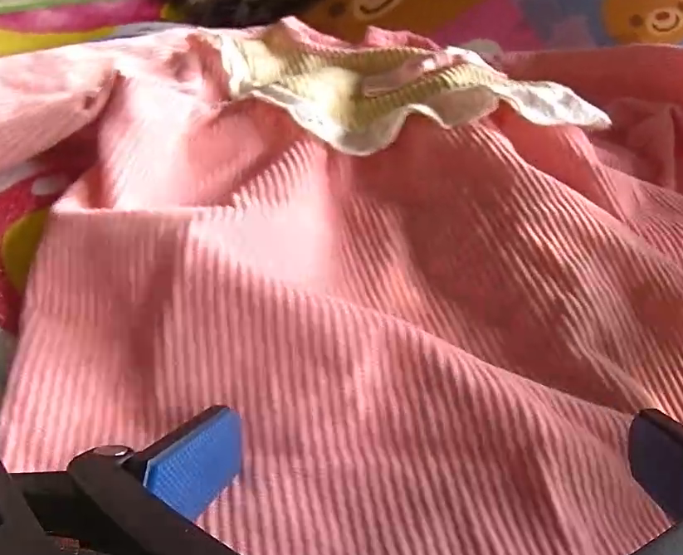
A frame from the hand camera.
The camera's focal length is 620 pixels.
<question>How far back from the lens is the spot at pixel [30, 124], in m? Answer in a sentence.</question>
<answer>From where the picture was taken, the spot at pixel [30, 124] is about 0.234 m away.</answer>
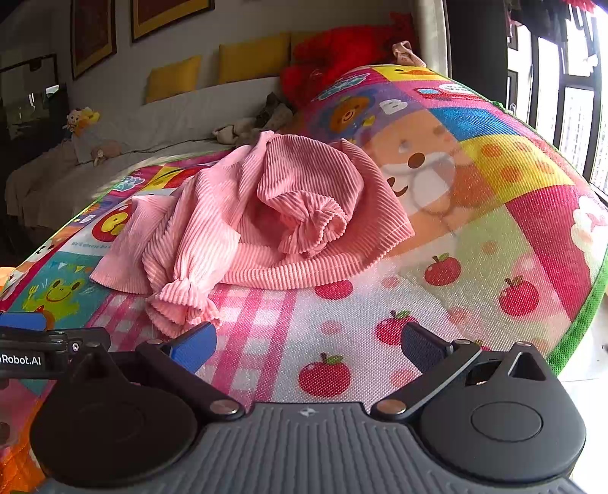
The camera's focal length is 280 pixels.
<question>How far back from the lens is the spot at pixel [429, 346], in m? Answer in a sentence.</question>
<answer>From where the picture was taken, the spot at pixel [429, 346] is about 0.099 m away.</answer>
